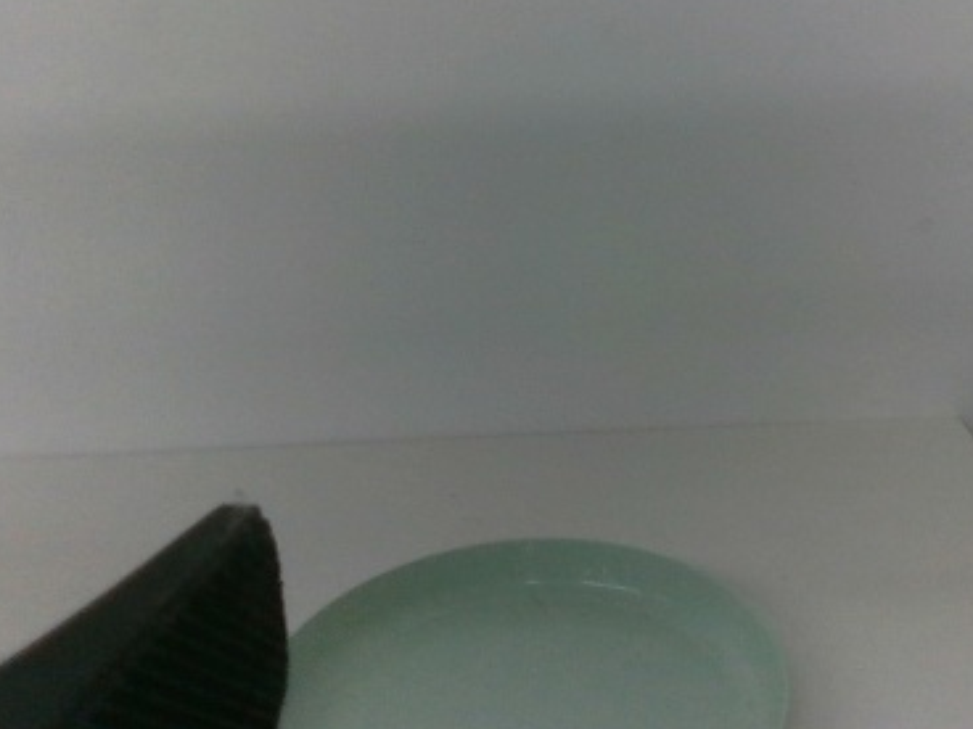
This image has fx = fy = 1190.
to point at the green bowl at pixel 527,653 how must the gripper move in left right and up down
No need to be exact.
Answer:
3 centimetres to the left and 23 centimetres down in the gripper's frame.
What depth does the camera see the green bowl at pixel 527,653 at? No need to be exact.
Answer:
Roughly 47 centimetres from the viewpoint.
